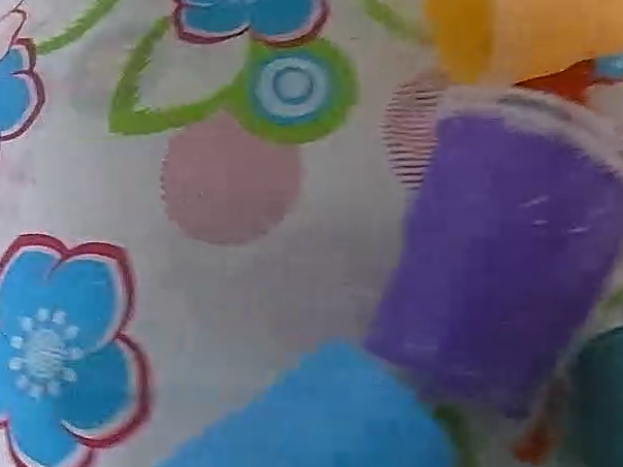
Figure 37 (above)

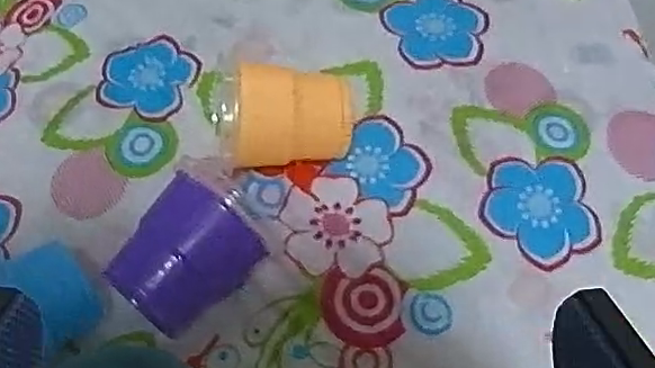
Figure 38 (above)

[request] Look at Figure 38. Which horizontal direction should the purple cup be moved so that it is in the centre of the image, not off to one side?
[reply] Right
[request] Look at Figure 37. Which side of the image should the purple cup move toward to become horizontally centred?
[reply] Left
